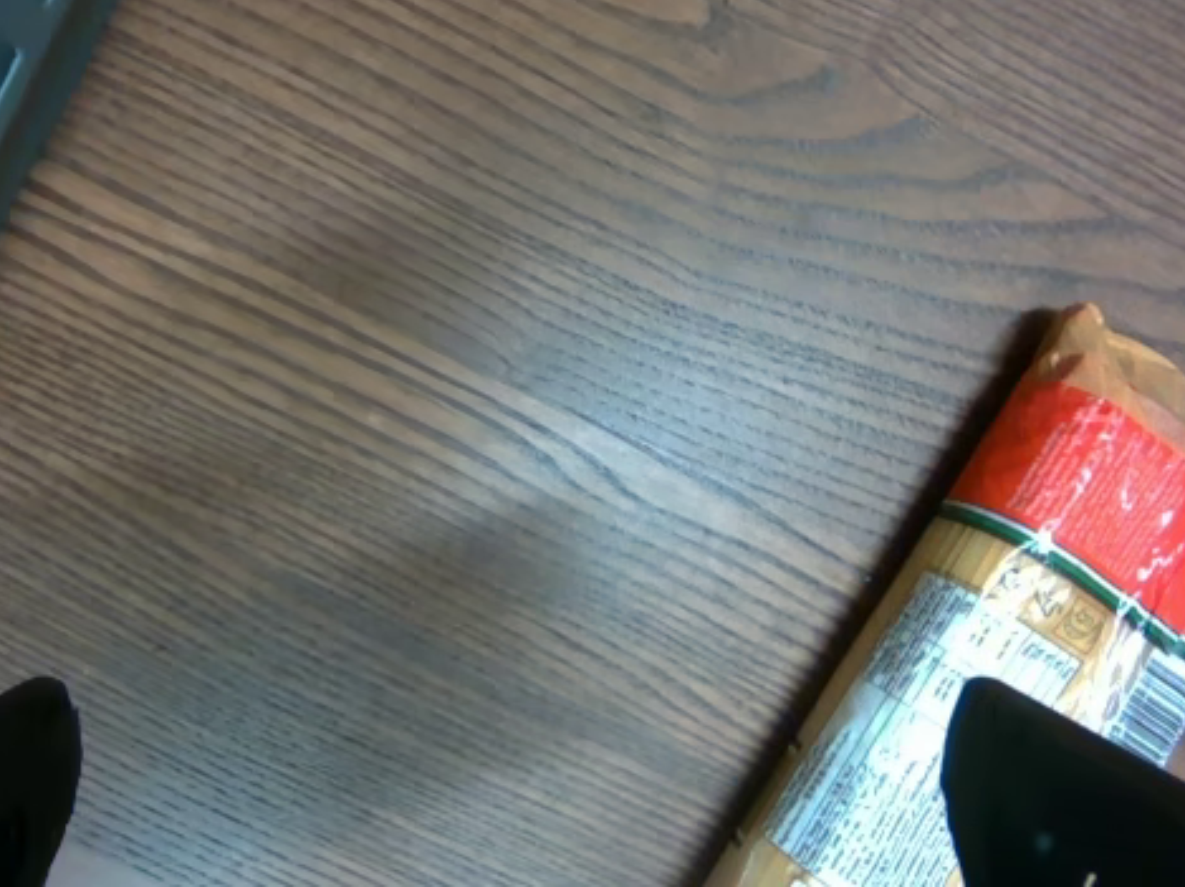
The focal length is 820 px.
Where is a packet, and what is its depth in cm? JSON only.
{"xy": [1110, 544], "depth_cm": 20.4}
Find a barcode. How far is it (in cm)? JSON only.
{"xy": [1148, 724], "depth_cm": 20.6}
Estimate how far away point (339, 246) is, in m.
0.221
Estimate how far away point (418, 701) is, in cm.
22.2
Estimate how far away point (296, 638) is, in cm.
22.0
